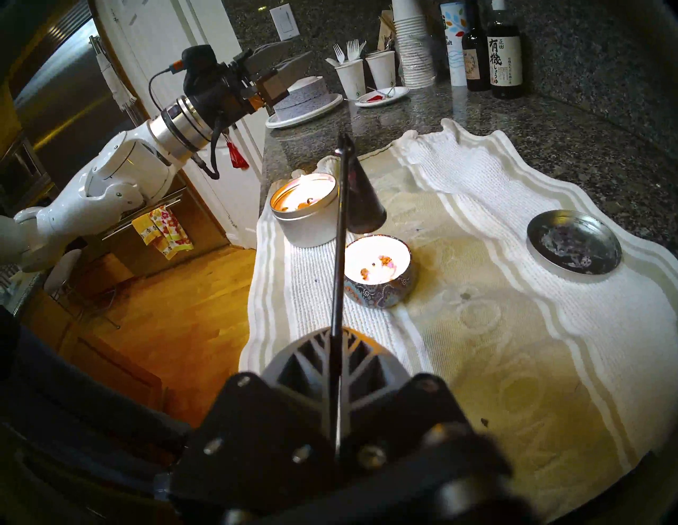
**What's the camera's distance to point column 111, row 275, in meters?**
approx. 2.021 m

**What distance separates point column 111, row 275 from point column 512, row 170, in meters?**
approx. 2.810 m

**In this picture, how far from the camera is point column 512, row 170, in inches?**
approx. 11.2 in

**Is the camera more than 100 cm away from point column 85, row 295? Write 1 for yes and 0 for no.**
1

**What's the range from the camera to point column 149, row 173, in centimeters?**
approx. 32.0 cm

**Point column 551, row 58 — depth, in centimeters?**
approx. 37.0 cm

